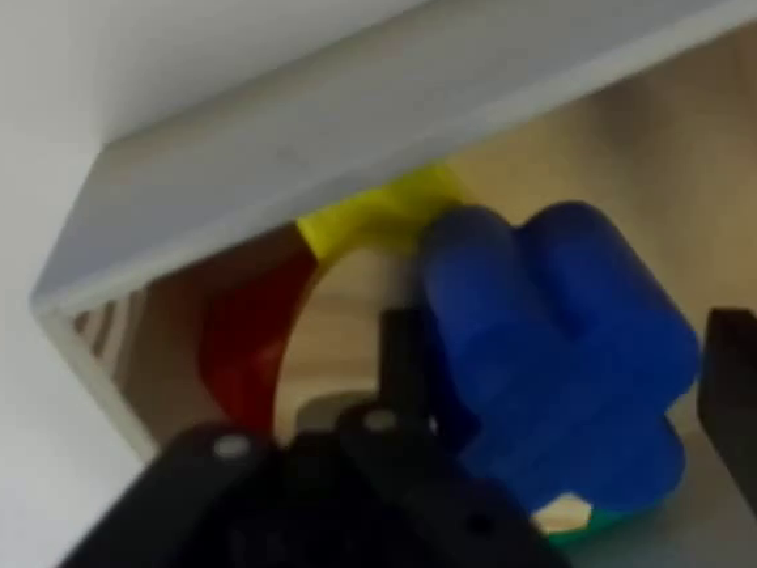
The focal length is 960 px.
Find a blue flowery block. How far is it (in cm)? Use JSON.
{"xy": [565, 415], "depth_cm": 14.1}
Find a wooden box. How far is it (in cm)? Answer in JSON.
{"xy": [460, 80], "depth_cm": 14.7}
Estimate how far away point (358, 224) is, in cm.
17.3
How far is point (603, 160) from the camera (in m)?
0.205
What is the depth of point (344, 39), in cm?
18.9
